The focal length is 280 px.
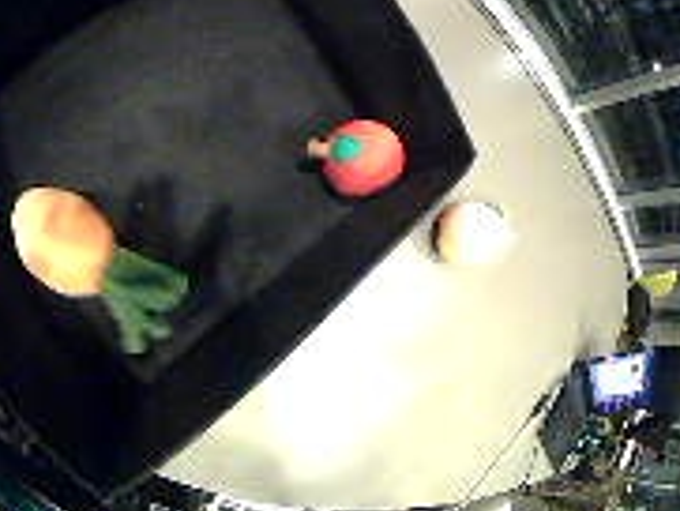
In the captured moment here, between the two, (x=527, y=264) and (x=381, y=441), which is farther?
(x=527, y=264)

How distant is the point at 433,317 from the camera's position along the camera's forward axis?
38.9cm

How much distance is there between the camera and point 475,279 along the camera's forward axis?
0.424 metres

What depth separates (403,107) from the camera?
254mm

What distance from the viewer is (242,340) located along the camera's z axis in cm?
20.7

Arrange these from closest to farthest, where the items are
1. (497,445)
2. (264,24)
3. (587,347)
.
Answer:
(264,24)
(497,445)
(587,347)

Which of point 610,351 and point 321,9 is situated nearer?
point 321,9

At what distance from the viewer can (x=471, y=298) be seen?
1.386ft

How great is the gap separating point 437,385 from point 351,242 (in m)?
0.295

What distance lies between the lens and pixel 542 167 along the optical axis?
0.525 metres

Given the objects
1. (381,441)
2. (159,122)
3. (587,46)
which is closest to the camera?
(159,122)

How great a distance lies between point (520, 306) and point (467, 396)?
0.681 feet

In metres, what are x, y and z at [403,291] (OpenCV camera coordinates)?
(0.083, 0.048, 0.366)

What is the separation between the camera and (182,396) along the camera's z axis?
0.183m

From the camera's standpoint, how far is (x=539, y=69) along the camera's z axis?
1.195 meters

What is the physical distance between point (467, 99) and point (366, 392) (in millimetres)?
493

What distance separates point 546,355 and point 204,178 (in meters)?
0.750

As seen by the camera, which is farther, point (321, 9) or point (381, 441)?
point (381, 441)

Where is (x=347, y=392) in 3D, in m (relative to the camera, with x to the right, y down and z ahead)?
(0.005, 0.170, 0.335)

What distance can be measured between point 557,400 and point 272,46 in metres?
0.974

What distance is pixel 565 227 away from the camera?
0.575m

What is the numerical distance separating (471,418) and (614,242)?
0.994m

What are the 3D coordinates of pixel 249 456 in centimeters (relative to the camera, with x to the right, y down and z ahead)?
(-11.0, 23.1, 28.6)
